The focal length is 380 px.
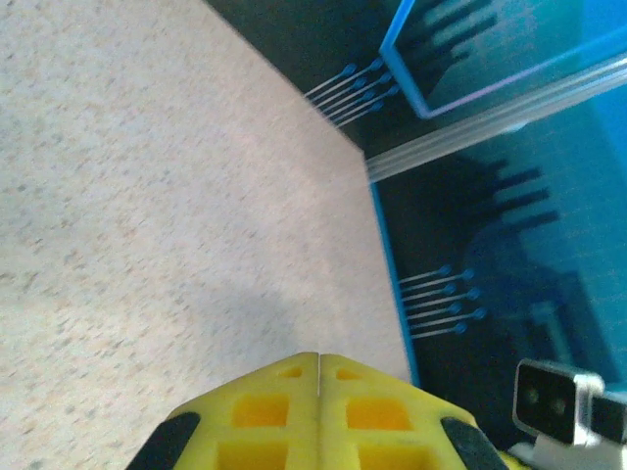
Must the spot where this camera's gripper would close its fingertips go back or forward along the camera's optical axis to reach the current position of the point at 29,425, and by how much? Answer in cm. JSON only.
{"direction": "forward", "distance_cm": 9.0}

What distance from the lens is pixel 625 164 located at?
0.617m

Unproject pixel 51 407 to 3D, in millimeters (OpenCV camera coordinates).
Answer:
(-134, 89, 193)

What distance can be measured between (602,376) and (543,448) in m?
0.461

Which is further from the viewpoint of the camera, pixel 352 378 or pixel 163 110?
pixel 163 110

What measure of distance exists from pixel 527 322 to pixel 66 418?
0.663 m

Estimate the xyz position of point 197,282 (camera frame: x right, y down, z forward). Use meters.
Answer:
(-0.093, 0.038, 0.304)

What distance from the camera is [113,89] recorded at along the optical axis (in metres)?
0.289

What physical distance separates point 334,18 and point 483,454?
0.542m

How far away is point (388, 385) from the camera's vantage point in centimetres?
7.4

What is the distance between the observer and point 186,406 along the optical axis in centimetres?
6.7

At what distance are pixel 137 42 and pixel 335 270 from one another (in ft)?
1.137

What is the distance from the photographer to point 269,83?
1.733ft

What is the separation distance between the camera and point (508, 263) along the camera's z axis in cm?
67.5

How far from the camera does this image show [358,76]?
1.976 feet

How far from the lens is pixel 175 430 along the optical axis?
0.060 metres

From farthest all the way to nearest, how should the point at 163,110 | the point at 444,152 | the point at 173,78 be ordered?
the point at 444,152 > the point at 173,78 > the point at 163,110

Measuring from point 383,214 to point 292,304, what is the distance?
0.464m

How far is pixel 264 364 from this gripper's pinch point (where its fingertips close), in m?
0.267

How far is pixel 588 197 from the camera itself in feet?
2.080

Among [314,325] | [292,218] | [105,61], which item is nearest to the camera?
[105,61]

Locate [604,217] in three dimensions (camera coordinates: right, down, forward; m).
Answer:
(0.476, -0.027, 0.616)

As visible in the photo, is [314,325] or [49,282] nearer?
[49,282]

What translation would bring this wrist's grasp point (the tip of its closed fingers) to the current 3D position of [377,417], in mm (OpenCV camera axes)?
(11, 1, -20)

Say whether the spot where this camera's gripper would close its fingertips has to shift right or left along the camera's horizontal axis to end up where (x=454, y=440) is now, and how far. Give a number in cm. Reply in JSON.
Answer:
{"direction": "right", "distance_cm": 2.0}

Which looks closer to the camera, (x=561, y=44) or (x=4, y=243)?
(x=4, y=243)

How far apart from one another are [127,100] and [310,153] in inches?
12.25
